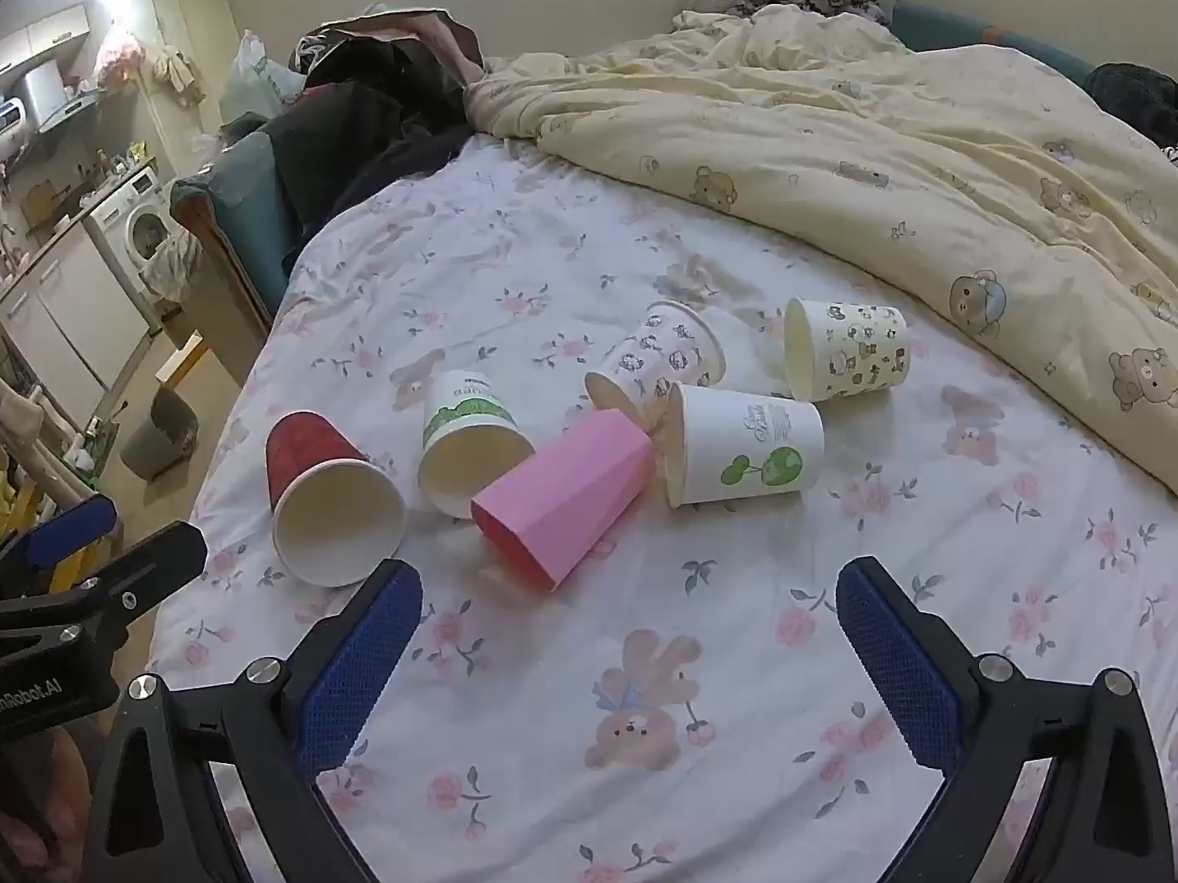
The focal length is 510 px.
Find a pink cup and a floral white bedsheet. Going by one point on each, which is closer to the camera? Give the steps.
Pink cup: pixel (546, 512), depth: about 24.1 cm
Floral white bedsheet: pixel (491, 790), depth: about 19.3 cm
Compare the depths: 19.3 < 24.1
Closer: floral white bedsheet
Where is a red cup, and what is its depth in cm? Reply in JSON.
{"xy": [340, 512], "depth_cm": 27.2}
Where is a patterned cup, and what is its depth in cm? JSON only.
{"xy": [673, 345], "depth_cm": 31.1}
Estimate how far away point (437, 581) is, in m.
0.282
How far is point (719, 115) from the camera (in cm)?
50.5
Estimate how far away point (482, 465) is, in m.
0.285
